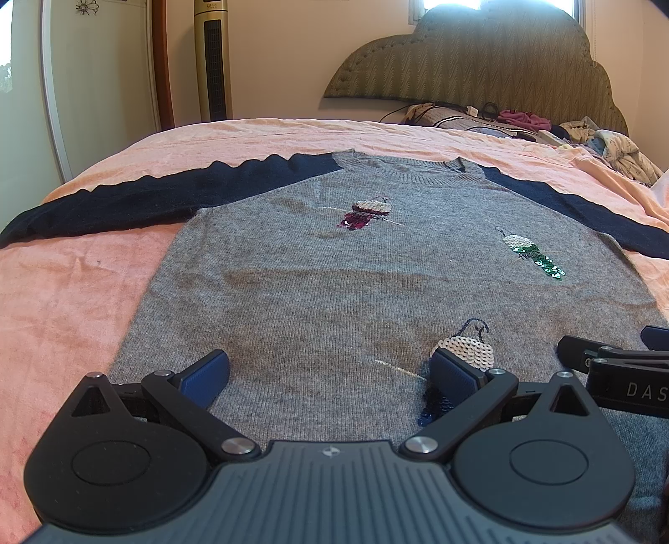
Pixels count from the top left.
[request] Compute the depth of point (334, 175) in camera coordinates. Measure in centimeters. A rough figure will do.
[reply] Somewhere near 34 cm.
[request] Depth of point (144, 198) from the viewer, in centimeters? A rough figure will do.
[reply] About 28 cm.
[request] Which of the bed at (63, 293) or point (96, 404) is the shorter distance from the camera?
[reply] Point (96, 404) is closer to the camera.
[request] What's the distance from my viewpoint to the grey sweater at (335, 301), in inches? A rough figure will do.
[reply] Estimated at 7 in.
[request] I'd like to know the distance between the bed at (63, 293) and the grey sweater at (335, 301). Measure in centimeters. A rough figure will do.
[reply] I get 21 cm.
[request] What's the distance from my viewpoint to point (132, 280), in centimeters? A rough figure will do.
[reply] The depth is 19 cm.
